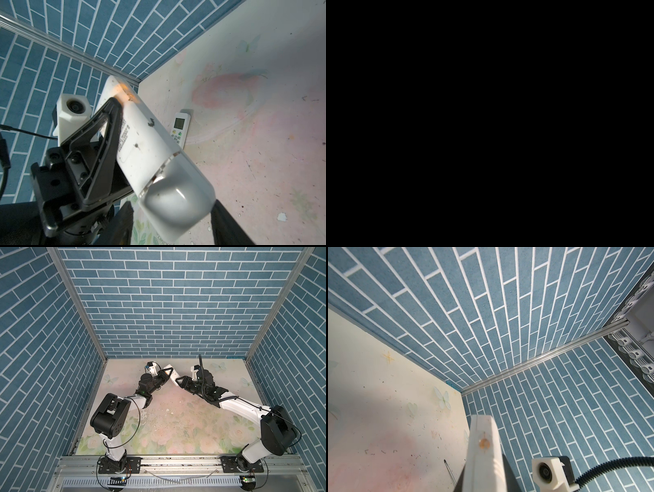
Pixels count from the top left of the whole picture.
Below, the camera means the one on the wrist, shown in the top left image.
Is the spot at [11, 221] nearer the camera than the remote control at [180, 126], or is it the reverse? The spot at [11, 221]
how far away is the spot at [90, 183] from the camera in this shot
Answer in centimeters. 12.0 cm
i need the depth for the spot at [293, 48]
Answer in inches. 8.6 in
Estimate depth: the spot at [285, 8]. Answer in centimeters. 24.4 cm
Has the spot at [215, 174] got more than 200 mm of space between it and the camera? Yep
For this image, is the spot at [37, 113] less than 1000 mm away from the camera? Yep
